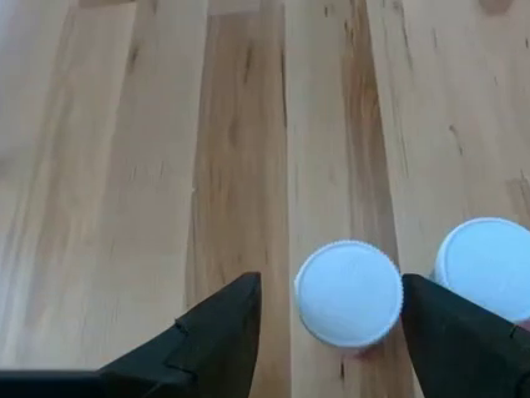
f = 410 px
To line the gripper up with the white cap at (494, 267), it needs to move 3.5 cm to the right.
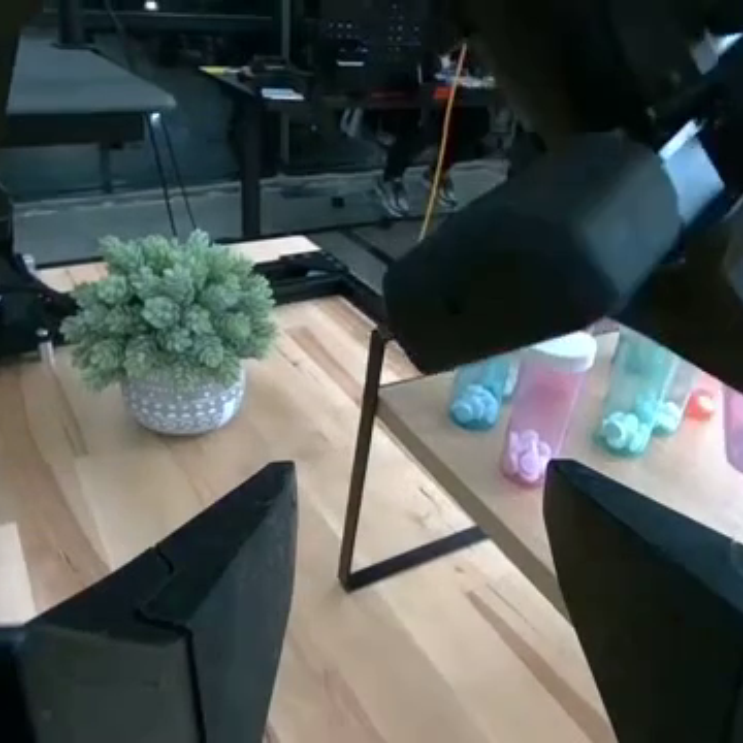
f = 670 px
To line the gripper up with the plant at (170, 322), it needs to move 14.2 cm to the left.
